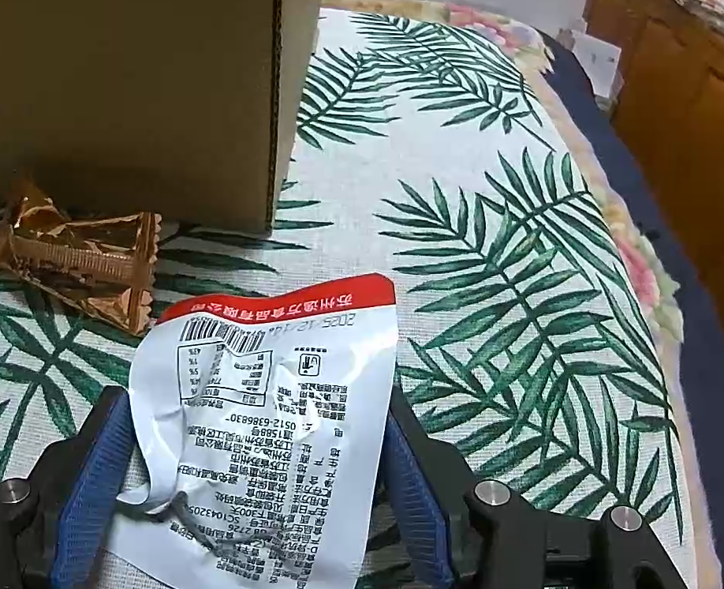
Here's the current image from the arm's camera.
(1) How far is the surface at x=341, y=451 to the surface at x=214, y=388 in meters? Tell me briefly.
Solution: Straight line: 0.031 m.
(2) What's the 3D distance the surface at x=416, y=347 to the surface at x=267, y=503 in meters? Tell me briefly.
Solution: Somewhere around 0.068 m.
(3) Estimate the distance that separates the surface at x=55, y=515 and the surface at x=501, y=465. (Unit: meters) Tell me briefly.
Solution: Straight line: 0.110 m.
